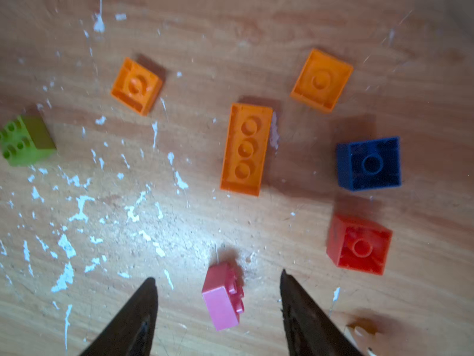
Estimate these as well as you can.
Would the blue brick near (368,163) be in the half of this photo touching the neighbouring image if the neighbour went on the left?
no
If this photo were flipped horizontally, left to right, would the blue brick near (368,163) be on the right or left side of the pink brick near (222,297)?
left
If this photo is mirrored horizontally, which side of the long orange brick near (246,149) will the red brick near (359,245) be on, left or right?
left
With the photo rotated by two full turns, is the red brick near (359,245) to the right or left of the pink brick near (222,297)?
right
Ranking the objects by how close they appear to the image's bottom edge, closest first, does the long orange brick near (246,149) rank above the pink brick near (222,297)?
no
